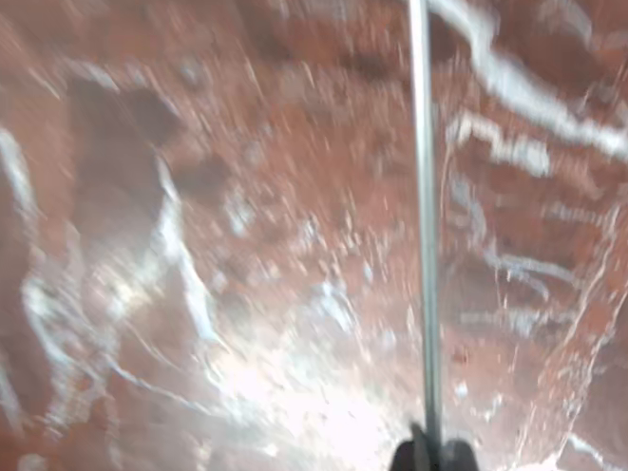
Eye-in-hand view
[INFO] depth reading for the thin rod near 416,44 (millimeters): 196
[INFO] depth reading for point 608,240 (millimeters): 208
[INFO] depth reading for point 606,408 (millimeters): 219
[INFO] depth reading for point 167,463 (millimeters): 233
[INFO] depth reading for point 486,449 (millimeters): 225
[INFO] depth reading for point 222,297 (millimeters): 221
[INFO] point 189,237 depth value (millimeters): 218
